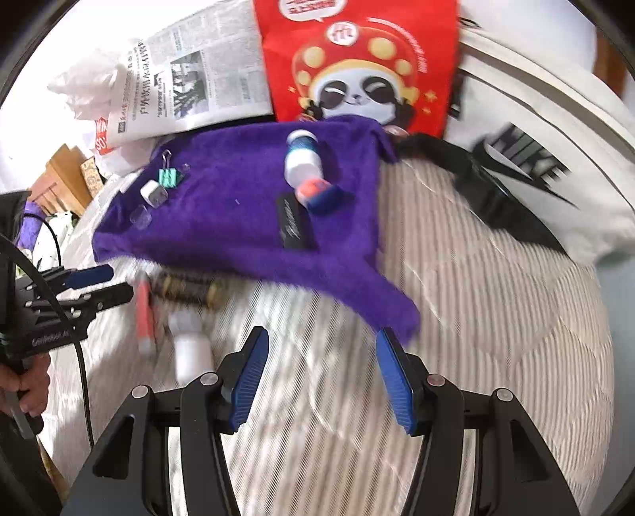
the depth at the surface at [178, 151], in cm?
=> 30.6
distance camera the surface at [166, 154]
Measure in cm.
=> 26.7
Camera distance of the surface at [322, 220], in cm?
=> 22.0
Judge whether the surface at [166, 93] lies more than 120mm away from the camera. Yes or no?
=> yes
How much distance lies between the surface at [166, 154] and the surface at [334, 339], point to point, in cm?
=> 33.0
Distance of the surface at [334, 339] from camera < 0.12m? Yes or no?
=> no
